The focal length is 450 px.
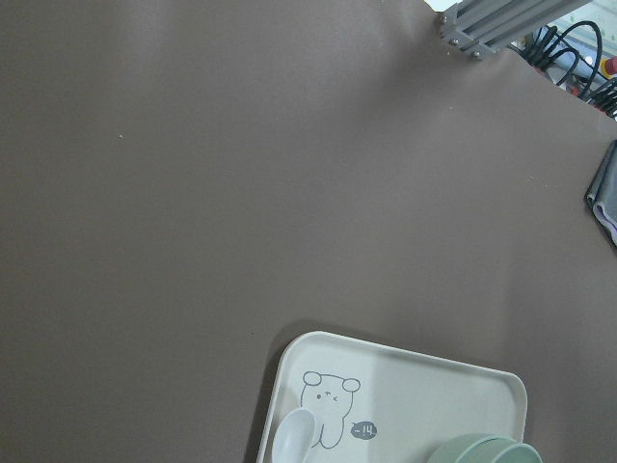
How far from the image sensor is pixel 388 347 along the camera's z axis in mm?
420

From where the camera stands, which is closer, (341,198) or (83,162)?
(83,162)

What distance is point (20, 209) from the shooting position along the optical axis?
303 mm

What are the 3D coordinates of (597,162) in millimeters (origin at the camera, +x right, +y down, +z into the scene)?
(391, -97, 607)

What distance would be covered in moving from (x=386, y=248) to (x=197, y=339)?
0.197 m

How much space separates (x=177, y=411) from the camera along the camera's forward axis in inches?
13.35

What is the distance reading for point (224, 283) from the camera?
14.28 inches

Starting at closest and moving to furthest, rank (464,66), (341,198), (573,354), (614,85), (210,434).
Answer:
(210,434)
(341,198)
(464,66)
(573,354)
(614,85)

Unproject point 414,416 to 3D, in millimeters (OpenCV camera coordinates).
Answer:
(103, 178, 438)

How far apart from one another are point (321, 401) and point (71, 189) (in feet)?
0.865

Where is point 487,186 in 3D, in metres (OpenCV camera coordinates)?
(0.202, -0.054, 0.507)

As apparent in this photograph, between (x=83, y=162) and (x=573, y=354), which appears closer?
(x=83, y=162)

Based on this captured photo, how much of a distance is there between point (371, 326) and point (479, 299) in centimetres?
14.4

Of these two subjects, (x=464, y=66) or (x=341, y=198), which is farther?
(x=464, y=66)

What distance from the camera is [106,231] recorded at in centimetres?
32.6

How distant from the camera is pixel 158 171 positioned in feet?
1.134

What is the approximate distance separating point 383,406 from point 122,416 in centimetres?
22.9

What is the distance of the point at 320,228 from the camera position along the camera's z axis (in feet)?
1.334

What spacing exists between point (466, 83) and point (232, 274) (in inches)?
13.43

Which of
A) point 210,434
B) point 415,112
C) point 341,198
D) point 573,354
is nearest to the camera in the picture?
point 210,434

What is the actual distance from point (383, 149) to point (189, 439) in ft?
1.015

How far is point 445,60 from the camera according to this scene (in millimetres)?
491

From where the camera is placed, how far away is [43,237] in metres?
0.308
